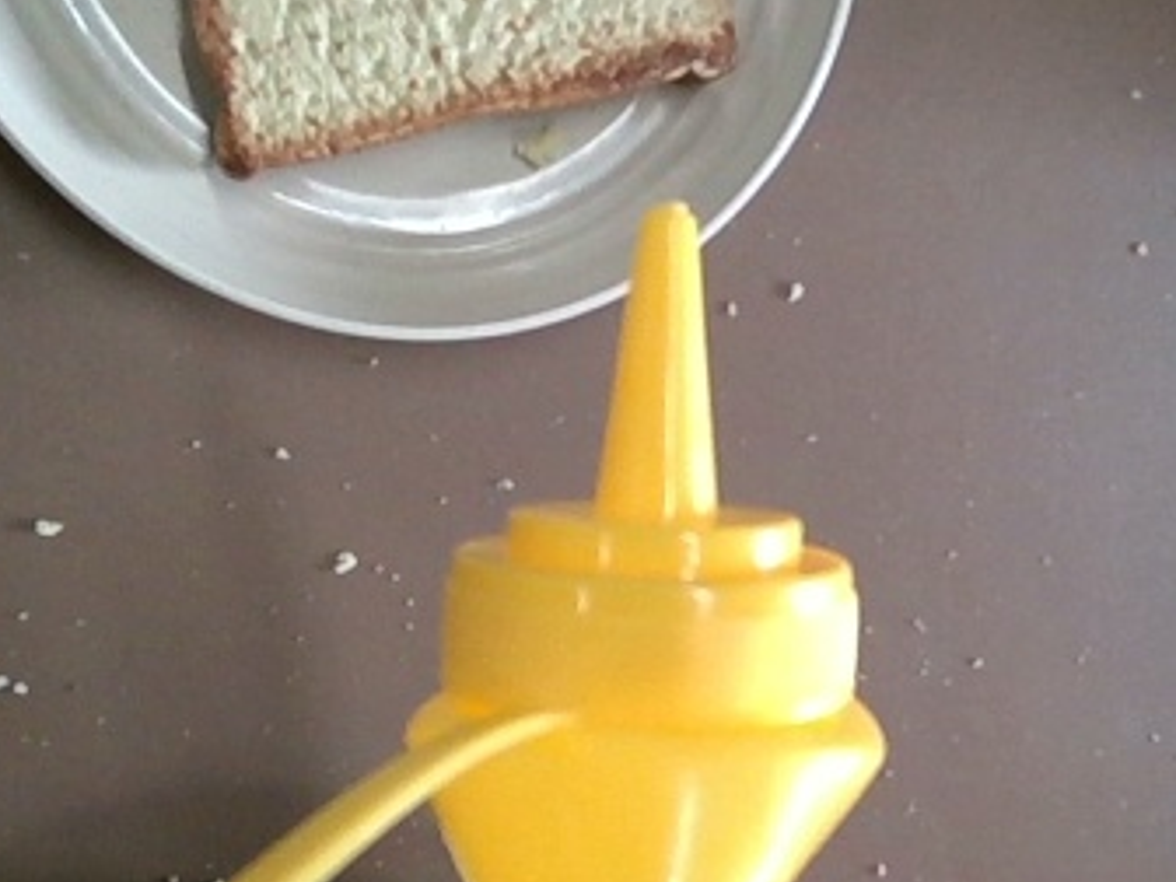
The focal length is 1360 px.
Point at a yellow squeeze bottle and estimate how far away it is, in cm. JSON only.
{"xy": [631, 852], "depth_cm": 11.5}
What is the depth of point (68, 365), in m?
0.291
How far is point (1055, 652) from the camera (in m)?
0.408
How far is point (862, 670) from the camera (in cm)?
38.4
